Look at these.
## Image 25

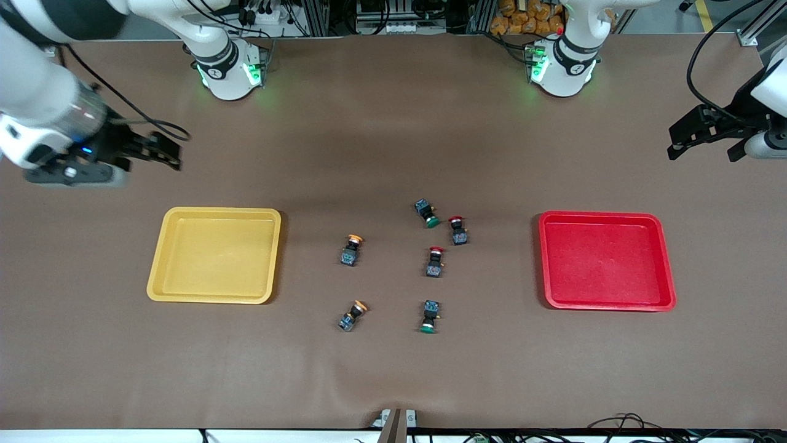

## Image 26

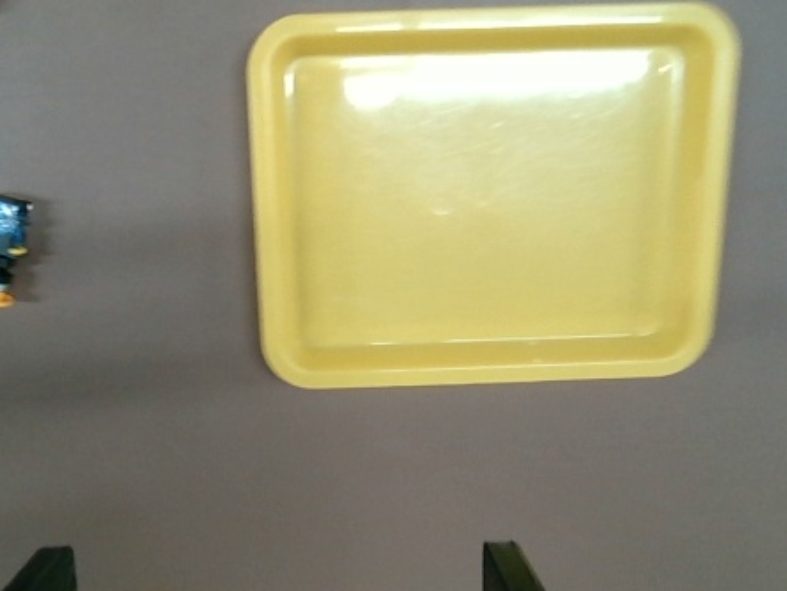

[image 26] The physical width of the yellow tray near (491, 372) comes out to 33.4 cm.
